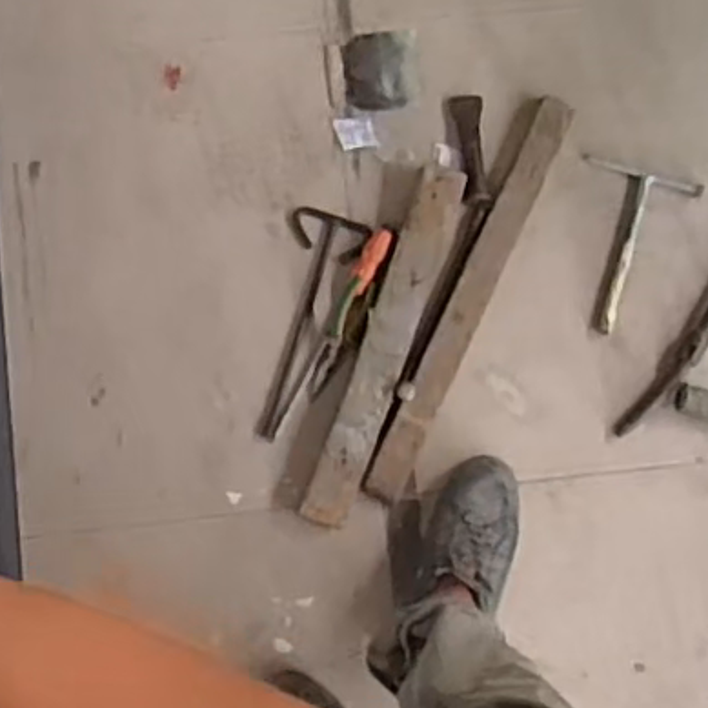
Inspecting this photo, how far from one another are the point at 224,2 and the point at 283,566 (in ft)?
2.292

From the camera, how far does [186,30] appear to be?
1.254 metres

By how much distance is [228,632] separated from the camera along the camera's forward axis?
4.029 feet

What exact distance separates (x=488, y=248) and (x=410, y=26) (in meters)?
0.298

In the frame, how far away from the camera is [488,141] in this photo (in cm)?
125.7

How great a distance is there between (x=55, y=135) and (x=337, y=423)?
0.494m

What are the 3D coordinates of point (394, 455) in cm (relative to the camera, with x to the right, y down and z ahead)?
(4.7, 11.9, 122.2)

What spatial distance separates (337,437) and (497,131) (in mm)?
425

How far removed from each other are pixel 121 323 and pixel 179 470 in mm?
193

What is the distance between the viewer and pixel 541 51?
1259mm

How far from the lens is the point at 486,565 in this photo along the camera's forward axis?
118.2 cm

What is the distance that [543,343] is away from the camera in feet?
4.103

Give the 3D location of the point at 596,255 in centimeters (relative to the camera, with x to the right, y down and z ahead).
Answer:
(29.3, -12.0, 125.0)

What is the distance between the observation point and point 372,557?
123.3cm

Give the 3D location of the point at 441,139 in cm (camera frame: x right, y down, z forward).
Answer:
(10.8, -26.7, 126.1)

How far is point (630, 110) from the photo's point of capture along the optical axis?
1270 millimetres

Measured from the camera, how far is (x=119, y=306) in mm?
1242

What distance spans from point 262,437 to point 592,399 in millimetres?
400
